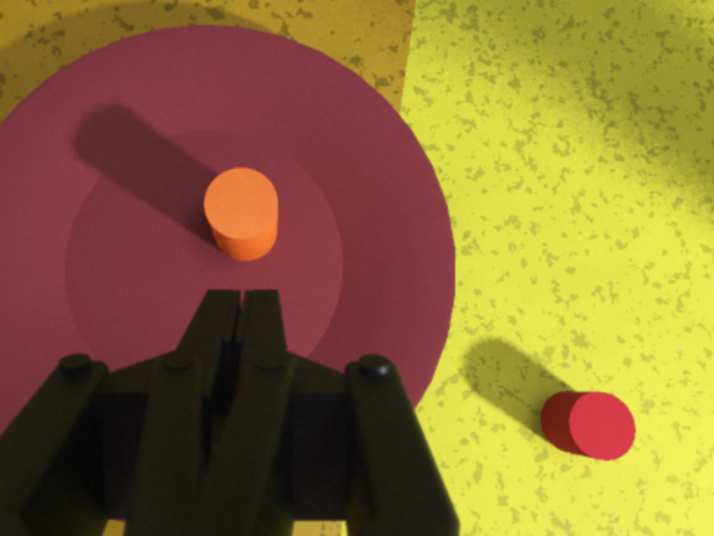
<question>Check which is nearer my gripper tips — the plate seen at (137, 238) or the surface at (353, 50).</question>
<answer>the plate seen at (137, 238)</answer>
<question>How far does the cylinder seen at (588, 425) sit from the gripper fingertips in cm?</question>
<answer>19.2 centimetres</answer>
<question>From the wrist cam's point of view, where is the surface at (601, 438) relative to the gripper's aim, horizontally and vertically in cm?</question>
<answer>13.2 centimetres to the right, then 9.2 centimetres down</answer>
<question>How far forward along the gripper's pointing direction does the cylinder seen at (243, 213) sit relative to the gripper's fingertips in cm?</question>
<answer>12.9 centimetres</answer>
<question>Distance between end-effector fingertips and the surface at (251, 41) in cm?</question>
<answer>21.1 centimetres</answer>
<question>Lateral offset, tool tip to the cylinder seen at (243, 213) in cm?</question>
<answer>0.9 centimetres to the left</answer>
<question>Camera-to-surface at (601, 438) range in cm?</question>
<answer>26.6 centimetres</answer>
